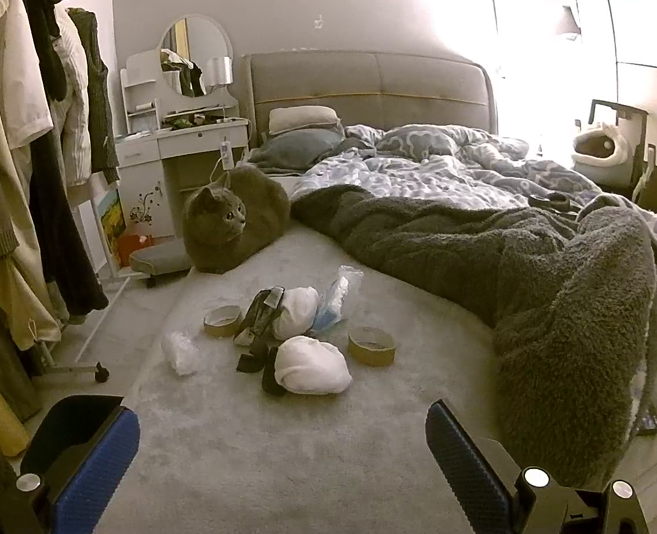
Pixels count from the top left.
<question>In this picture, how far from the camera is the white dressing table near 173,160?</question>
<answer>About 180.7 cm from the camera.</answer>
<question>Say which is nearer to the lens: the black bin near 74,427 or the crumpled plastic wrap near 180,351.</question>
<answer>The crumpled plastic wrap, I think.</answer>
<question>Which is closest to the camera between the blue-white packet near 335,297 and the grey cat near 233,219?</question>
<answer>The blue-white packet is the nearer one.</answer>
<question>What depth does the camera see the dark fleece blanket near 543,305 at?</question>
<answer>It's roughly 28.6 cm from the lens.</answer>
<question>Is point 211,74 or is point 415,485 the farther one from the camera?</question>
<answer>That would be point 211,74.</answer>
<question>What is the depth separation between point 100,183 and point 232,106, the farther of the two?</question>
<answer>Just about 69.4 cm.</answer>
<question>What's the depth of point 146,255 in this frame?</question>
<answer>Looks like 152.7 cm.</answer>
